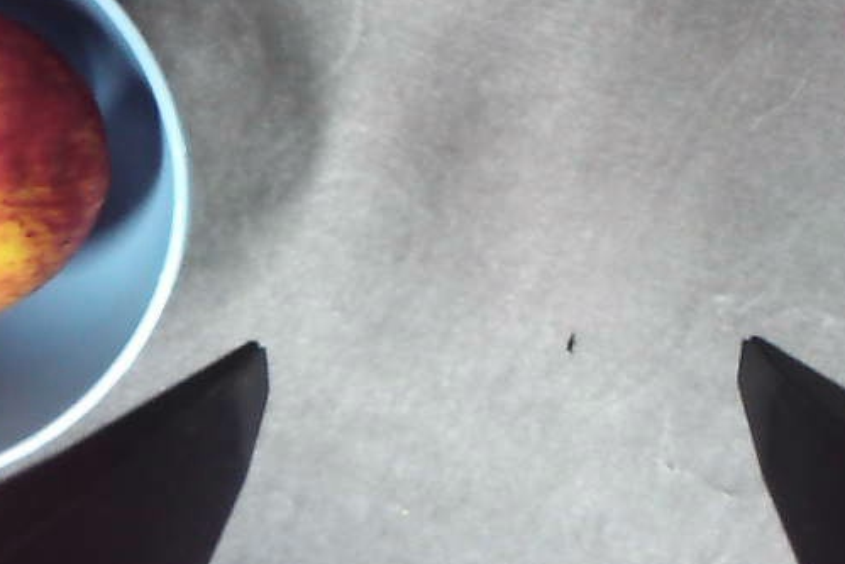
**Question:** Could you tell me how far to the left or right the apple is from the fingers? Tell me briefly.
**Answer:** Estimate: 9.4 centimetres to the left.

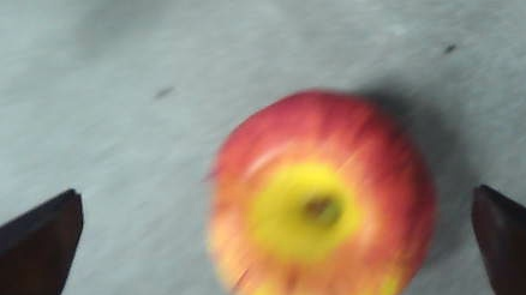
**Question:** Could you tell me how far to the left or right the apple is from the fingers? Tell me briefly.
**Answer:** Estimate: 1.2 centimetres to the right.

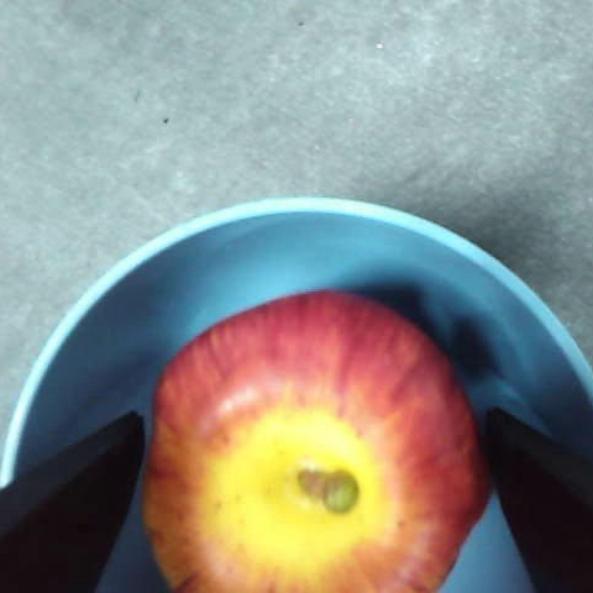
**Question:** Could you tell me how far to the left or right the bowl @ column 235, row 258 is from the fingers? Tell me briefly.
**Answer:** Estimate: 1.9 centimetres to the left.

